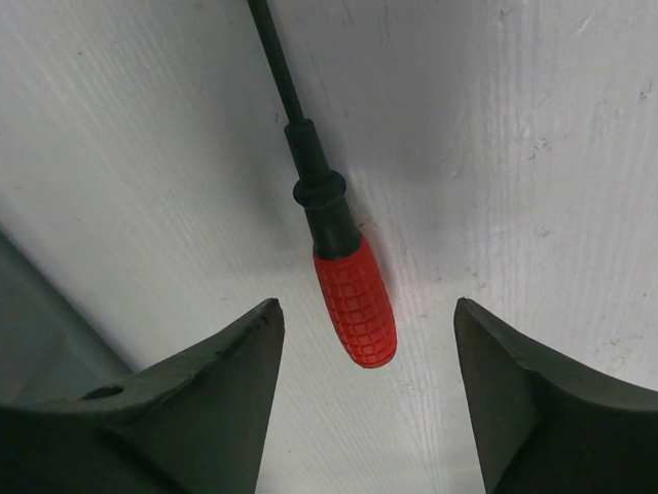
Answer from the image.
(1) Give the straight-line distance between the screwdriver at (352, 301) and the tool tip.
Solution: 0.007 meters
